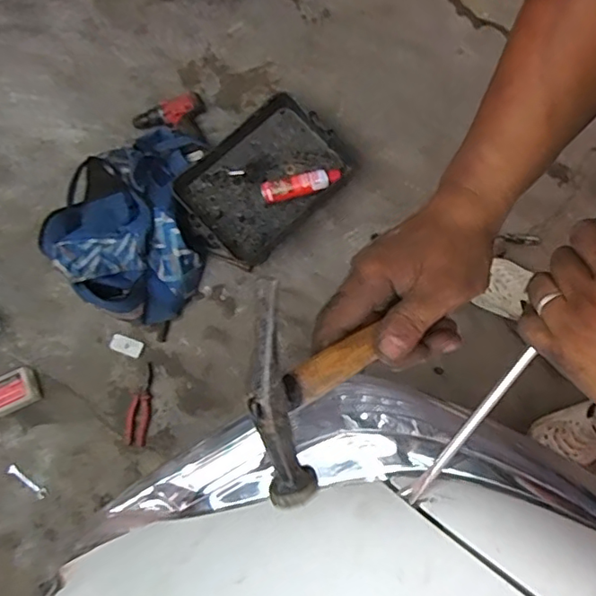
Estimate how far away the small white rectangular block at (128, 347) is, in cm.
140.2
